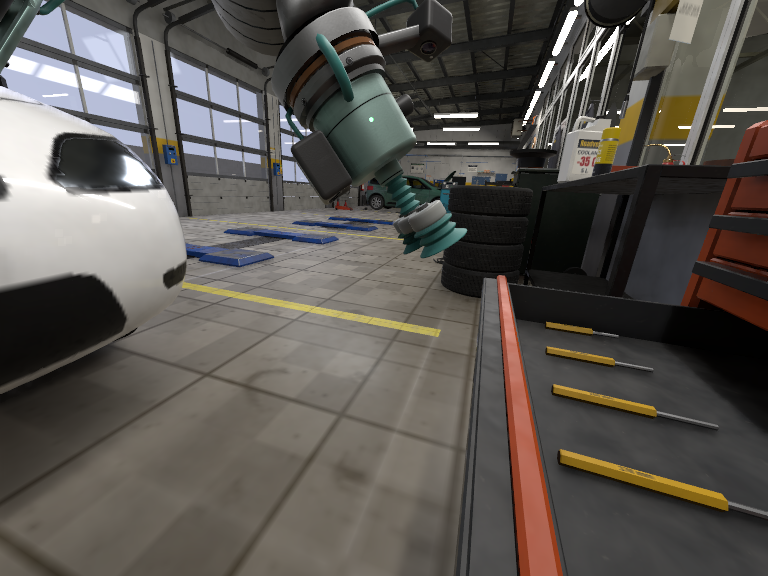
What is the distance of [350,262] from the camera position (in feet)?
10.630

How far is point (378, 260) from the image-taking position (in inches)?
134.11

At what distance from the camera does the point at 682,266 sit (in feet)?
5.262

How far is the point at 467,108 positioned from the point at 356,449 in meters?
16.589

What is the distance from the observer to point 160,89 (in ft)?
18.890

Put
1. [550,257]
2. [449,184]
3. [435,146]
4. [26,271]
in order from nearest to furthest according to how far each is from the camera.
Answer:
[26,271], [550,257], [449,184], [435,146]

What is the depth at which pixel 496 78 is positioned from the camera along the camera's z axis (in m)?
9.755

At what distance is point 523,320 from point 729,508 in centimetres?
35.6

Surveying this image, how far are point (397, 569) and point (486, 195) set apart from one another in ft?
6.669

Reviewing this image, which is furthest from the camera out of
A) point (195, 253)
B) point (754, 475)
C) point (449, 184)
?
point (449, 184)

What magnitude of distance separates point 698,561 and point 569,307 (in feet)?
1.274

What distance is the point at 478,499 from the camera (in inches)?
5.89

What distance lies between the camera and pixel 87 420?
955 mm

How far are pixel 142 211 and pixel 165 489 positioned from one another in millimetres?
711

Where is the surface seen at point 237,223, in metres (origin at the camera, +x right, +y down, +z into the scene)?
(-2.905, -1.279, 5.960)

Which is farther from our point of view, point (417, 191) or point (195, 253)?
point (417, 191)

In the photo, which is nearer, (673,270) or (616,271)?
(616,271)

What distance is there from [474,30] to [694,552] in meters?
10.179

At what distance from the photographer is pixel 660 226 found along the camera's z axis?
1.863 m

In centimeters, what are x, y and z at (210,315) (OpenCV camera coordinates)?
(-101.5, 16.1, 175.9)

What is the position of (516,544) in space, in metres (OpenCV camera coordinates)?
(0.058, 0.112, 0.132)

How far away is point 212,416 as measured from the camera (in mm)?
999

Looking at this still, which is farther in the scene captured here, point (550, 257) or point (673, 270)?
point (550, 257)
